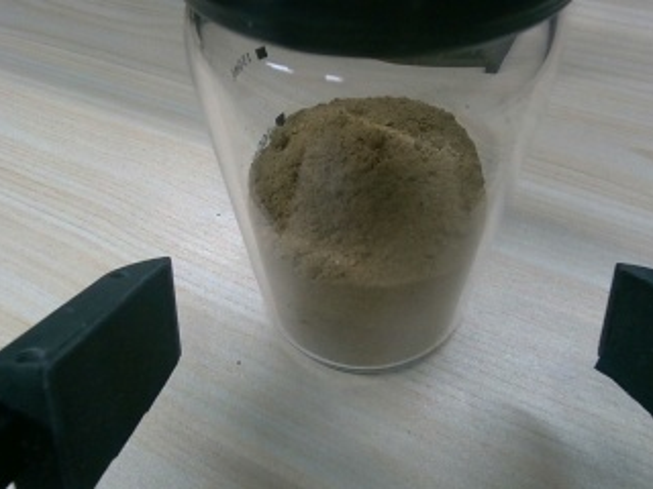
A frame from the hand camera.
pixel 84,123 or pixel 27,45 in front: pixel 84,123
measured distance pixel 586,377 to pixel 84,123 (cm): 26
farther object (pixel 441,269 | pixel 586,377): pixel 586,377
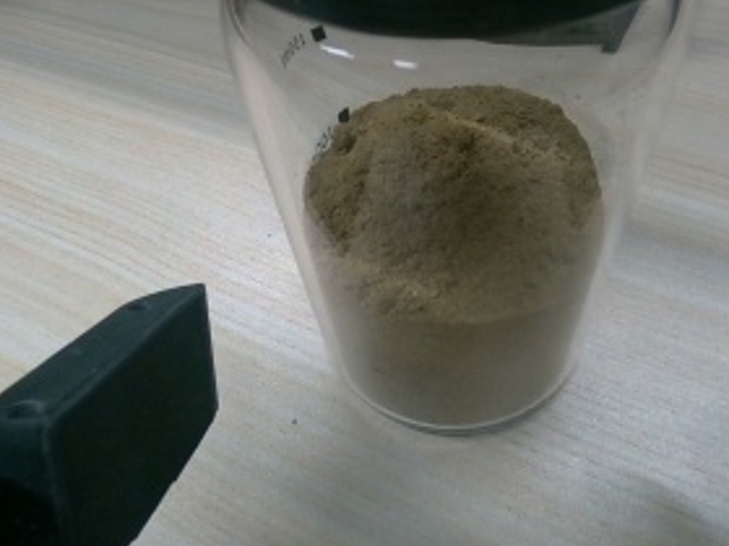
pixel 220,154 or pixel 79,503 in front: pixel 79,503
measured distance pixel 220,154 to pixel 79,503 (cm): 18
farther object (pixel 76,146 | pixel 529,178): pixel 76,146
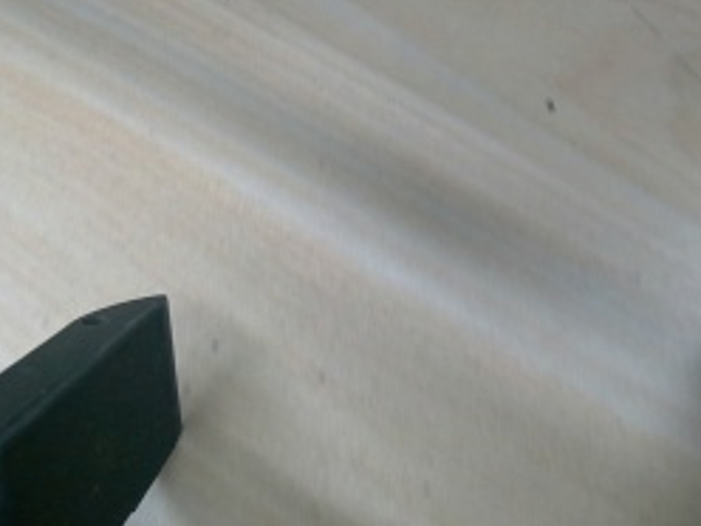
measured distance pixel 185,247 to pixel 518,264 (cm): 9
